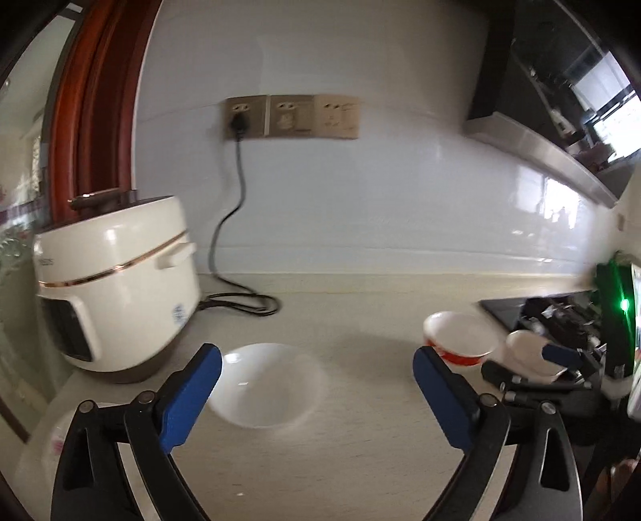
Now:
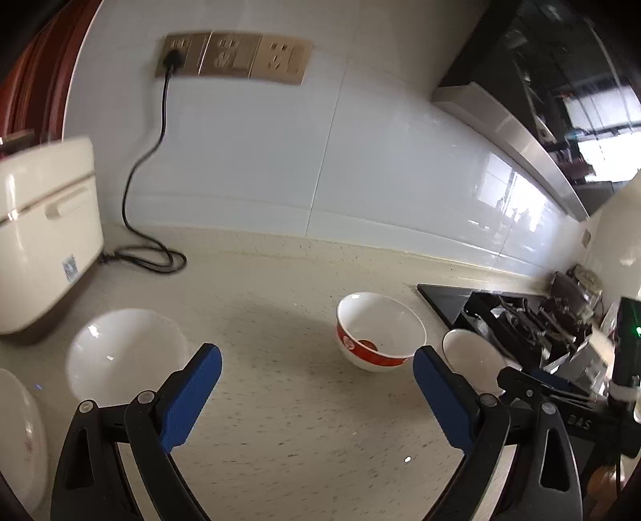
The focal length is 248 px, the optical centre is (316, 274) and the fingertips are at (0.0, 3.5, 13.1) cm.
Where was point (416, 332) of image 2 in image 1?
[487, 337]
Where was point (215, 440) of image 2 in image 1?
[342, 441]
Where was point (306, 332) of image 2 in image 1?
[400, 350]
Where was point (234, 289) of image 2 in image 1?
[330, 322]
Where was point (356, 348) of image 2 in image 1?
[445, 354]
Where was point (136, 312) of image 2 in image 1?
[263, 345]
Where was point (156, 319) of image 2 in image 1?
[284, 349]
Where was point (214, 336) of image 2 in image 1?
[323, 361]
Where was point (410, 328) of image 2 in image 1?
[482, 335]
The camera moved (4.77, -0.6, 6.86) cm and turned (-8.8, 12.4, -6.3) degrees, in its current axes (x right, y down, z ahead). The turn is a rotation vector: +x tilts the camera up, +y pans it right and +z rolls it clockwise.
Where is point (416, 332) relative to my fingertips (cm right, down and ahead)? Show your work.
Match in image 1: (487, 337)
Lens distortion: too large to triangulate
Estimated depth ≈ 27.2 cm
Right of the camera ≈ 11.8 cm
Down from the camera ≈ 6.8 cm
Offset = (right, down, depth) - fingertips = (11.8, 6.8, 27.2) - (0.0, 3.5, 13.1) = (11.8, 3.3, 14.1) cm
Between the fingers? no
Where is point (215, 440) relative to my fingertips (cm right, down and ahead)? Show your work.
Match in image 1: (342, 441)
Lens distortion: too large to triangulate
Estimated depth ≈ 16.3 cm
Right of the camera ≈ -8.6 cm
Down from the camera ≈ 14.0 cm
Offset = (right, down, depth) - fingertips = (-8.6, 14.0, 16.3) - (0.0, 3.5, 13.1) = (-8.6, 10.5, 3.2) cm
Between the fingers? no
